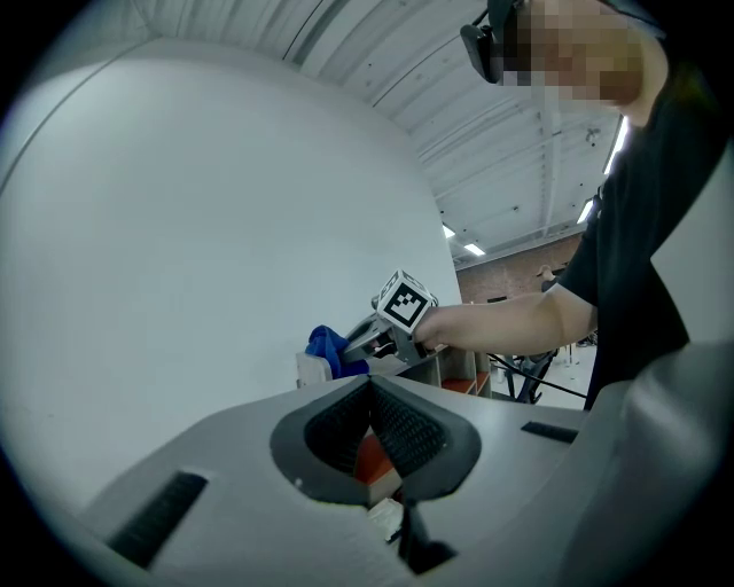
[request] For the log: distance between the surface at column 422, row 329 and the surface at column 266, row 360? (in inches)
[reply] 11.4 in
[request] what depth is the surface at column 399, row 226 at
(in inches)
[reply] 27.4 in
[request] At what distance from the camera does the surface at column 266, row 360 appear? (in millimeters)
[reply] 289 mm
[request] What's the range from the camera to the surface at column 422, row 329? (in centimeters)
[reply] 26.7 cm
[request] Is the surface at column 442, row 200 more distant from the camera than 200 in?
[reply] no
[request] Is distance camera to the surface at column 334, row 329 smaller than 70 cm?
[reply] yes
